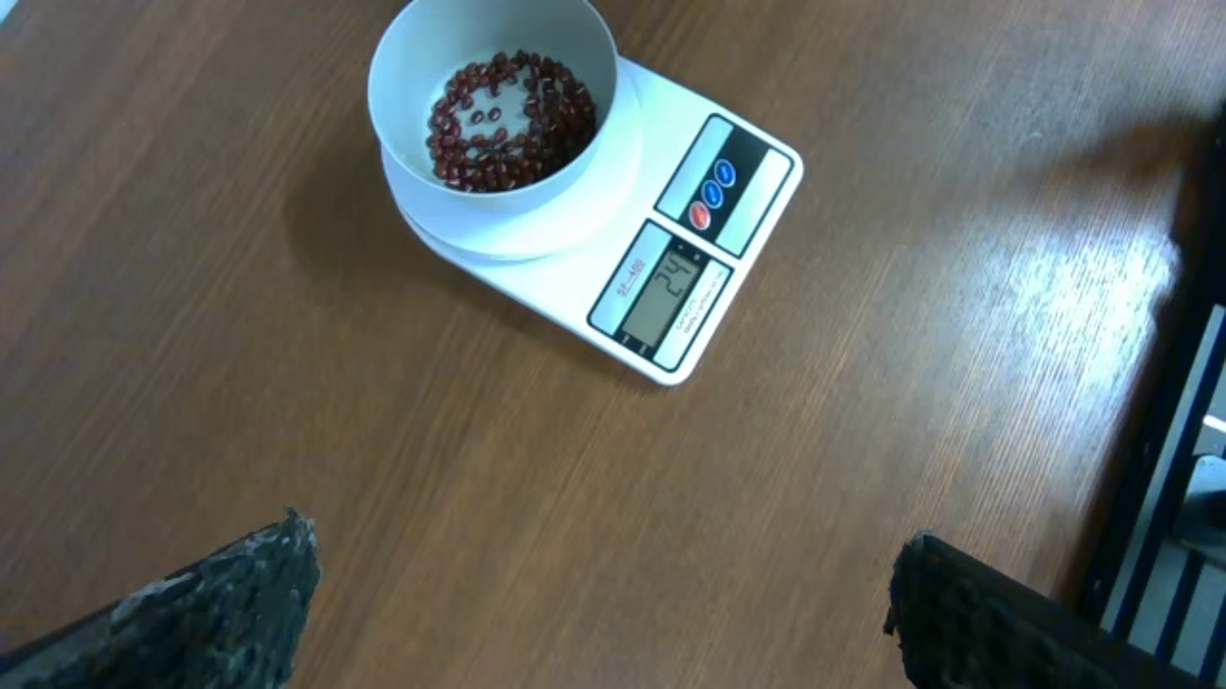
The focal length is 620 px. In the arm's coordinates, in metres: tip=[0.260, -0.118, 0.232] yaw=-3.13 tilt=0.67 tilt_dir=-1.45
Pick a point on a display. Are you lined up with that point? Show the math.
Display: at (648, 318)
Where the gripper would land if lowered vertically: (649, 502)
Error right in the picture ≈ 0.000 m
Error up in the picture ≈ 0.097 m
Picture right, in the arm's axes = (cos(yaw), sin(yaw)) = (cos(-3.13), sin(-3.13)) = (-1.000, -0.012)
Picture up, in the arm's axes = (-sin(yaw), cos(yaw)) = (0.012, -1.000)
Move = error right * picture right + error up * picture up = 0.000 * (-1.000, -0.012) + 0.097 * (0.012, -1.000) = (0.001, -0.097) m
Target = tip + move = (0.260, -0.118) + (0.001, -0.097) = (0.261, -0.215) m
Distance to move = sqrt(0.001^2 + (-0.097)^2) = 0.097 m
Lined up (within 0.02 m)? 0.097 >= 0.02, so no
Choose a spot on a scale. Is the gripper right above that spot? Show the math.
Scale: at (623, 259)
Where the gripper would land if lowered vertically: (649, 502)
Error right in the picture ≈ -0.014 m
Error up in the picture ≈ 0.129 m
Picture right, in the arm's axes = (cos(yaw), sin(yaw)) = (cos(-3.13), sin(-3.13)) = (-1.000, -0.012)
Picture up, in the arm's axes = (-sin(yaw), cos(yaw)) = (0.012, -1.000)
Move = error right * picture right + error up * picture up = -0.014 * (-1.000, -0.012) + 0.129 * (0.012, -1.000) = (0.016, -0.129) m
Target = tip + move = (0.260, -0.118) + (0.016, -0.129) = (0.276, -0.247) m
Distance to move = sqrt(0.016^2 + (-0.129)^2) = 0.130 m
Lined up (within 0.02 m)? 0.130 >= 0.02, so no
